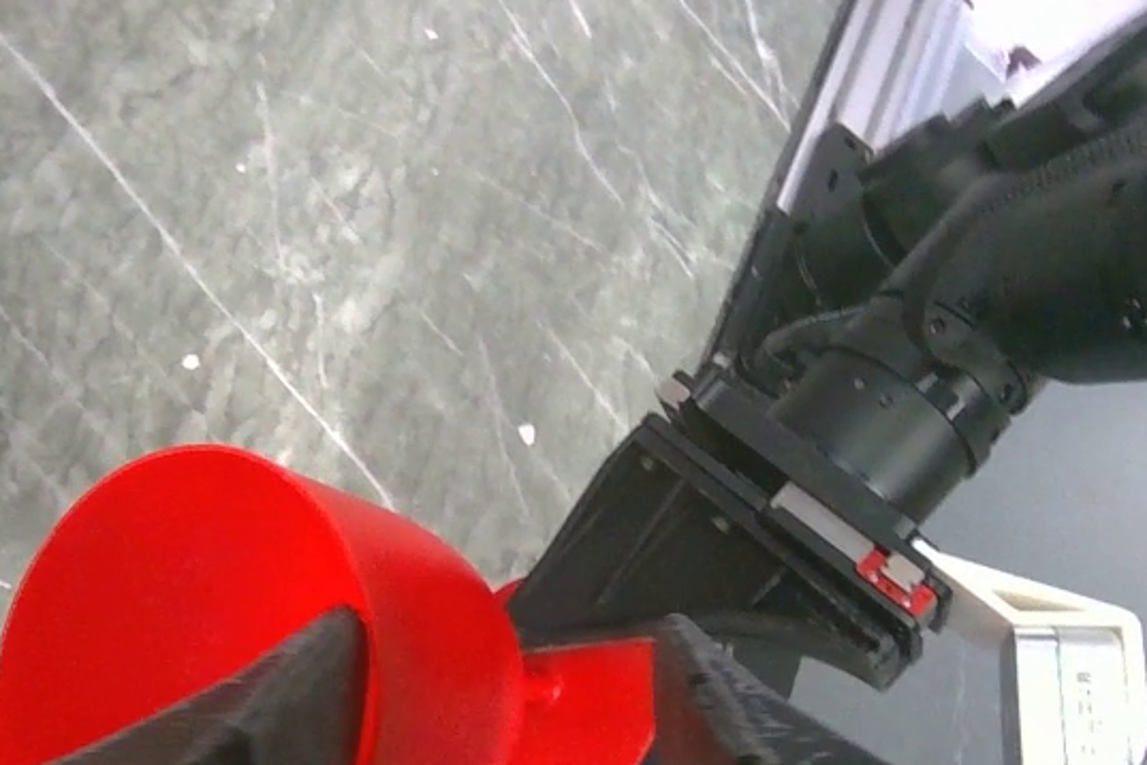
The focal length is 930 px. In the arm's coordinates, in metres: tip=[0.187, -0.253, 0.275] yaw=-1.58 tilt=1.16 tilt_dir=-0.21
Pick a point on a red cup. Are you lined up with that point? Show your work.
Red cup: at (212, 548)
Spot straight below the gripper: (449, 639)
Gap right in the image ≈ -0.042 m
Gap up in the image ≈ 0.018 m
Image right, in the arm's axes = (cos(yaw), sin(yaw)) = (cos(-1.58), sin(-1.58)) = (-0.009, -1.000)
Image up, in the arm's axes = (-sin(yaw), cos(yaw)) = (1.000, -0.009)
Move = gap right × image right + gap up × image up = -0.042 × (-0.009, -1.000) + 0.018 × (1.000, -0.009) = (0.018, 0.042) m
Goal = tip + move = (0.187, -0.253) + (0.018, 0.042) = (0.205, -0.211) m
Distance to move = √(0.018² + 0.042²) = 0.046 m
Lined up (within 0.02 m)? 0.046 ≥ 0.02, so no
